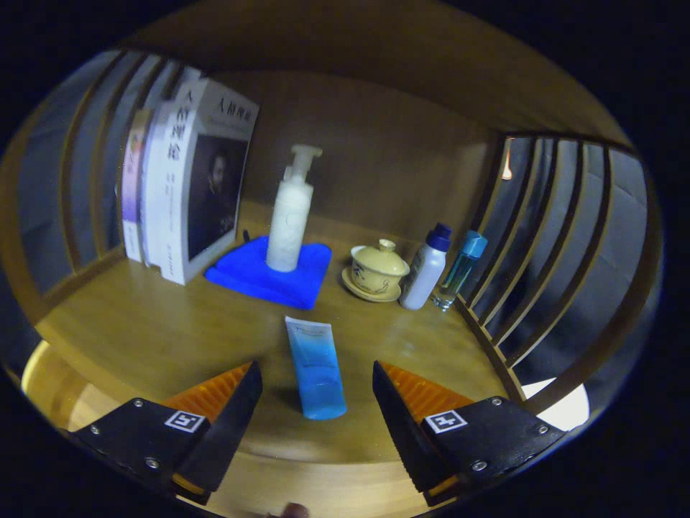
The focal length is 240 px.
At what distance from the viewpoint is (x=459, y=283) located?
320 mm

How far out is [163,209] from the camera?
18.1 centimetres

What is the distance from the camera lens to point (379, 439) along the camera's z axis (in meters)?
0.119

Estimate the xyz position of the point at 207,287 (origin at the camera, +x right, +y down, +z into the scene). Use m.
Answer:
(-0.154, 0.036, 0.231)

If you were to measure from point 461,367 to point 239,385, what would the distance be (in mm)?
226

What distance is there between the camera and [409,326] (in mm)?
267

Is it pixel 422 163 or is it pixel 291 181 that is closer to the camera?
pixel 291 181

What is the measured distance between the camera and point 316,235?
37.2cm

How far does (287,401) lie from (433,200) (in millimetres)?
361

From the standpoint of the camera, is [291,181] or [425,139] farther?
[425,139]

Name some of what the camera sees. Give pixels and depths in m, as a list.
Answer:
- wooden countertop [152,332]: 0.147 m
- blue tube [316,367]: 0.147 m
- folded blue cloth [272,273]: 0.259 m
- dark cap [439,236]: 0.267 m
- teal cap [474,244]: 0.289 m
- white pump bottle [291,212]: 0.253 m

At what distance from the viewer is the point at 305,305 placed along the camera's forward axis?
24.3 cm

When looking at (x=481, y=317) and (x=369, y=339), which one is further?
(x=481, y=317)

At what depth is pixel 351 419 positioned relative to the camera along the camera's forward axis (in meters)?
0.134

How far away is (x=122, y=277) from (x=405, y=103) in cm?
48.0

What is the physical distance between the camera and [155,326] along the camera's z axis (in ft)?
0.501

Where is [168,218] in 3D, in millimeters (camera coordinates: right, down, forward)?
(-176, -50, 186)

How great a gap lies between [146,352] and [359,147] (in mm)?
379
